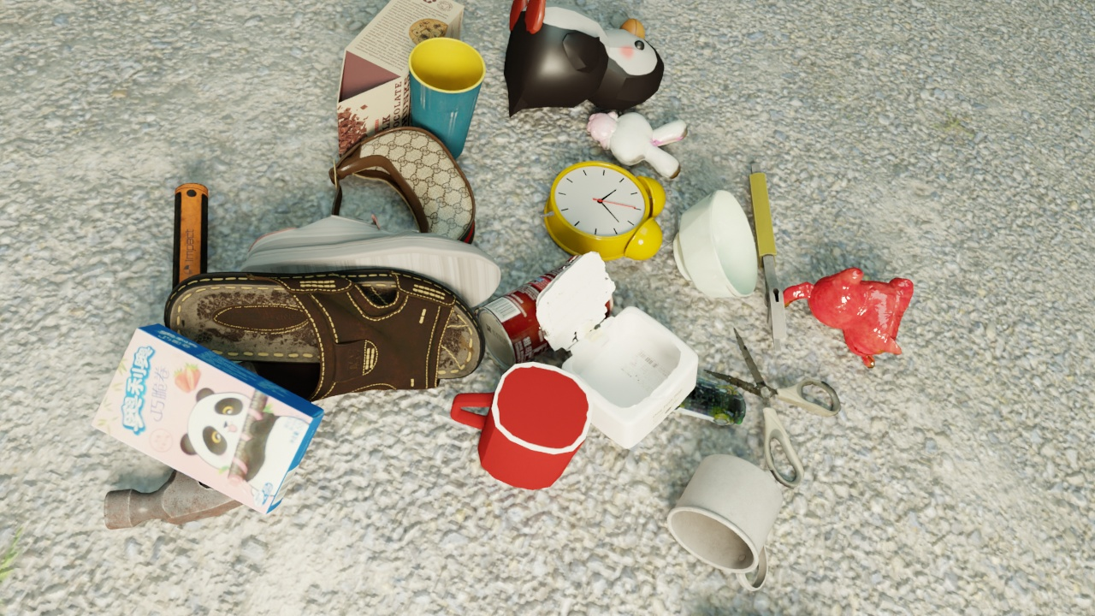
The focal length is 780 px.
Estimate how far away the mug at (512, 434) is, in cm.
68.9
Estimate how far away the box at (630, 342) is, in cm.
72.3
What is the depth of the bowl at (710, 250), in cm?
84.2
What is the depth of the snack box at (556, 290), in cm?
76.7
